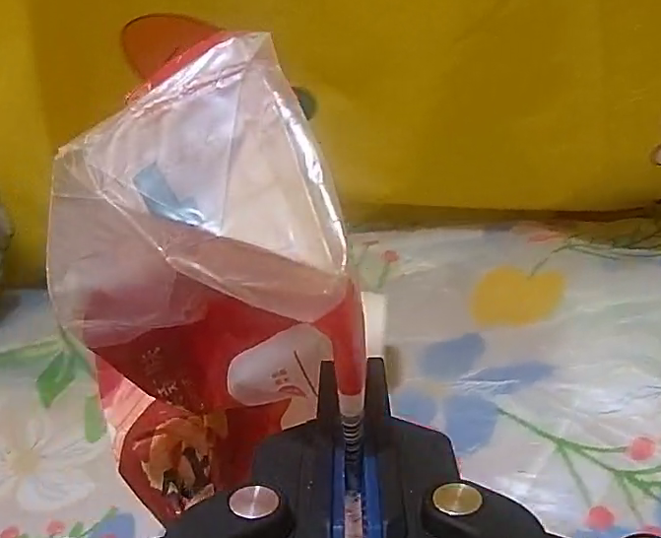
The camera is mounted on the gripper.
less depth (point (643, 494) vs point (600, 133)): point (643, 494)
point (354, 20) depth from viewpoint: 38.2 centimetres
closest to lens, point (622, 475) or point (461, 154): point (622, 475)
